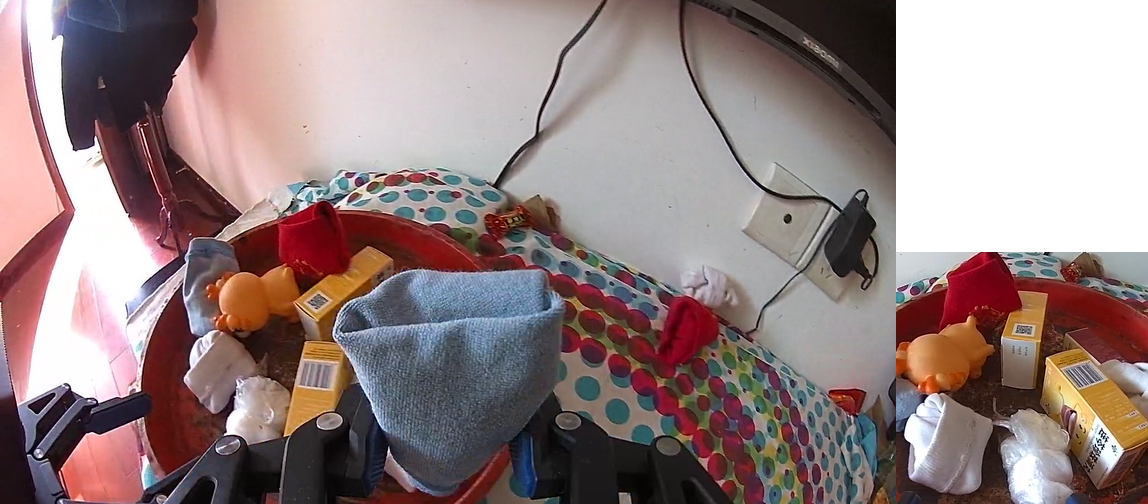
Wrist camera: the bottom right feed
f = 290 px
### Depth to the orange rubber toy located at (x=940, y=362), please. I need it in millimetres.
192 mm

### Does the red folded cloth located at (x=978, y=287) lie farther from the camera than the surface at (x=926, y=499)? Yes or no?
yes

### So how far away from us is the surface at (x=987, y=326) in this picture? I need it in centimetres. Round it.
24 cm

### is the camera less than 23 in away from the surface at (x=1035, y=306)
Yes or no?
yes

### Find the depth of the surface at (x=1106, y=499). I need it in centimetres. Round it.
18 cm

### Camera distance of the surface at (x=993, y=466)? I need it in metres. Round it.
0.19 m

